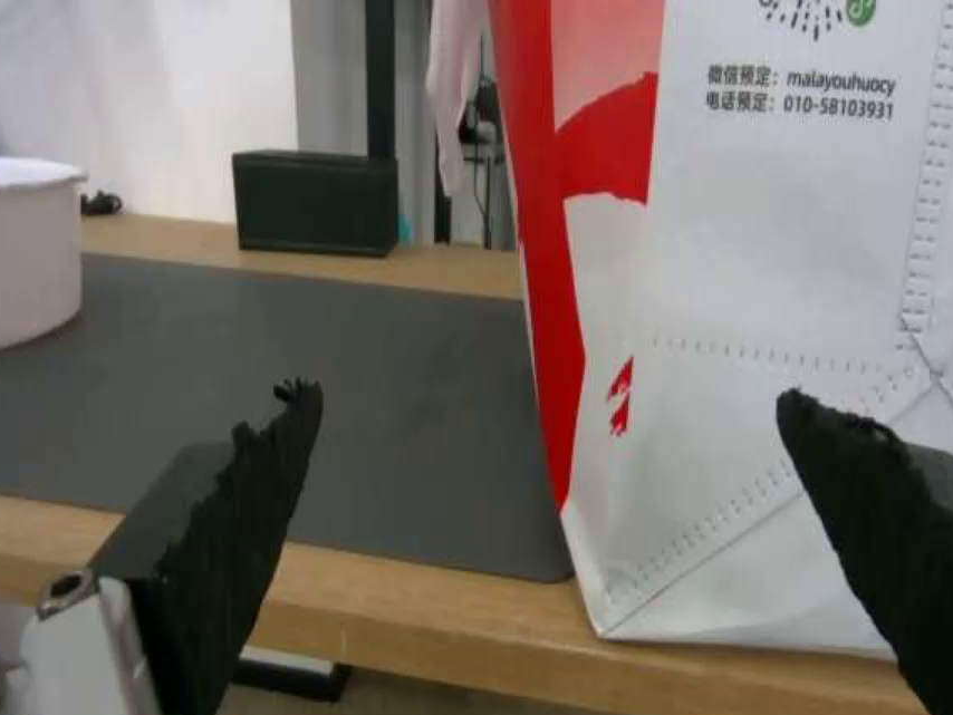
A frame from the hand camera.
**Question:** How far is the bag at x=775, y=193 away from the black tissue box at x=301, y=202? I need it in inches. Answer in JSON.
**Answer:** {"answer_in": 26.2}

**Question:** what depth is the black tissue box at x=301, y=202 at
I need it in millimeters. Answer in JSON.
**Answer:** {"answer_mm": 719}

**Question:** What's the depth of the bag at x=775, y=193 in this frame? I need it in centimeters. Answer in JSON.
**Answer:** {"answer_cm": 17.7}

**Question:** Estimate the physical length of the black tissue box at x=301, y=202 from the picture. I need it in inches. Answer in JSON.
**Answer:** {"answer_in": 8.4}

